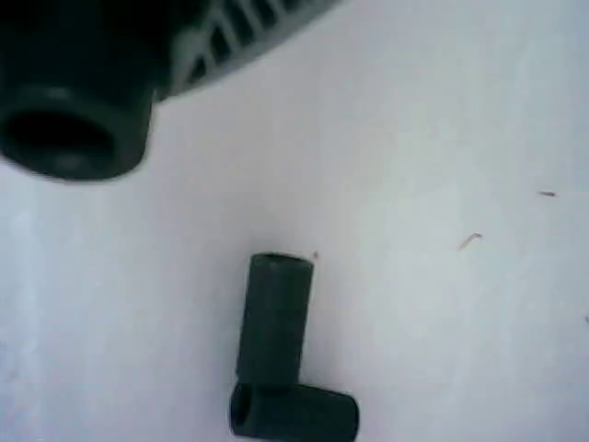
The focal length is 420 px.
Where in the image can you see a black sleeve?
(75, 133)

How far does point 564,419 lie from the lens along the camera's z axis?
197 millimetres

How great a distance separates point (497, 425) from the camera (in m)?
0.20
